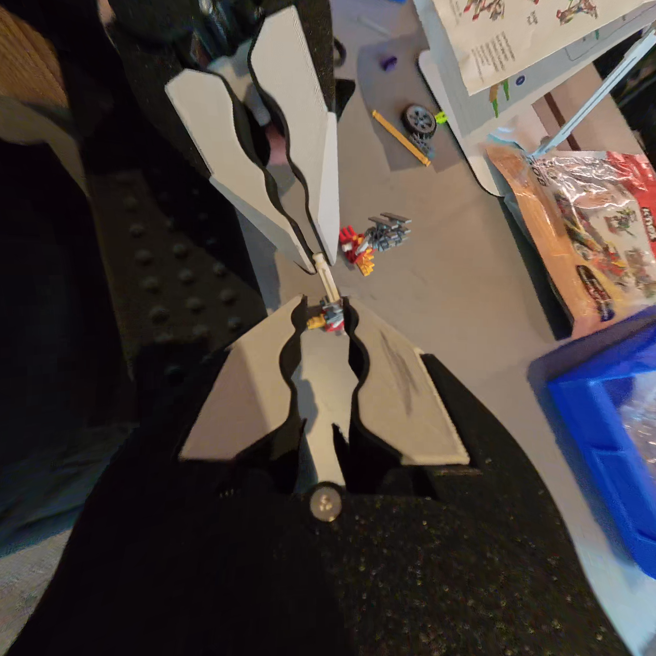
How far is the surface at (168, 82) from me, looking through this camera? Report lengths in cm. Tell me briefly.
12.0 cm or so.
Is the camera more than 30 cm away from the surface at (584, 87)? Reply YES or NO.
YES
What depth would a depth sensor at the camera report for the surface at (518, 2)? Report lengths in cm. Tell me briefly.
20.2 cm from the camera.
How far is the surface at (584, 87) from the surface at (168, 82)? Report lengths in cm. Answer in a sentence.
The distance is about 67.2 cm.
Work out how far the surface at (402, 290) is from the surface at (518, 2). Report lengths in cm. Tell me briefly.
22.3 cm
Report the depth value at the surface at (499, 521). Report lengths in cm. Tell me briefly.
Looks like 5.3 cm.
Calculate the distance from the surface at (499, 521) to the surface at (335, 387). Report lengths in cm. Answer in a sentence.
It's about 18.0 cm.
Range to the surface at (335, 387)? Report lengths in cm. Tell me briefly.
Depth: 23.1 cm.
